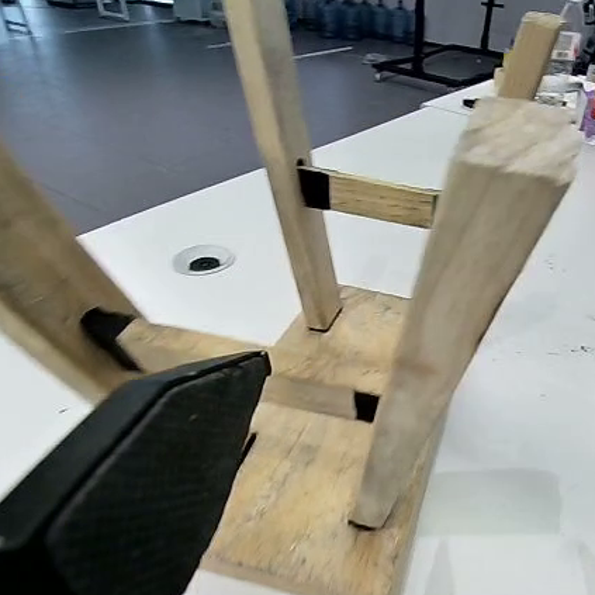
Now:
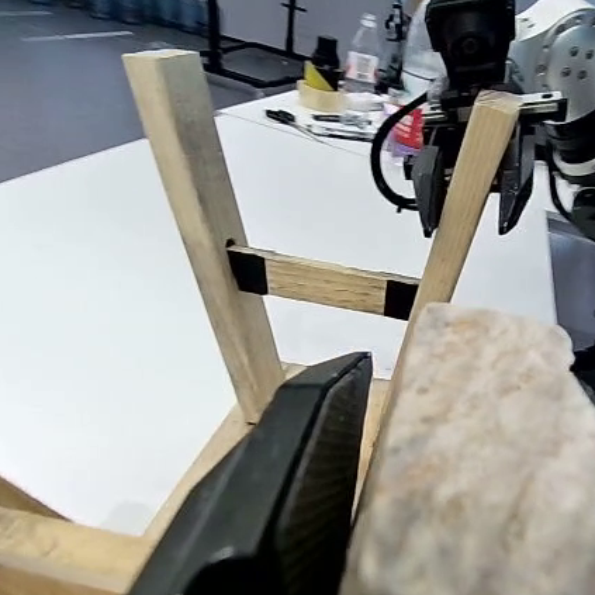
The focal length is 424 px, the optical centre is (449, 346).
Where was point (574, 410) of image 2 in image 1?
moved
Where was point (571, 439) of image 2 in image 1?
moved
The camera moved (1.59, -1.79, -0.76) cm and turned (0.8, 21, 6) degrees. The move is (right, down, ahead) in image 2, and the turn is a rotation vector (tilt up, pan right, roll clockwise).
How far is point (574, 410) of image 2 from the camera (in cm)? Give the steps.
Same point in image 1: it moved, so can't triangulate
Depth ≈ 6.6 cm
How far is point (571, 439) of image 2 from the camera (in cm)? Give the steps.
Same point in image 1: it moved, so can't triangulate
Depth ≈ 6.2 cm
